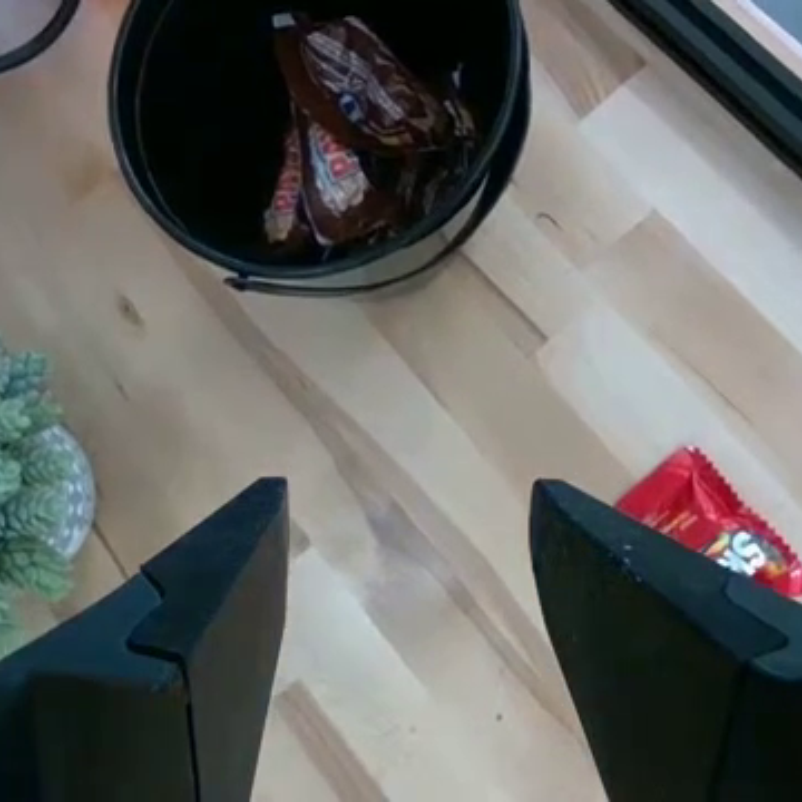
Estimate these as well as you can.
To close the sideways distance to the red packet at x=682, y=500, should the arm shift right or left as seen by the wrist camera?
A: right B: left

A: right

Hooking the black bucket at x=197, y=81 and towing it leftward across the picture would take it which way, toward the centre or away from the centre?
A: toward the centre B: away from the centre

B: away from the centre

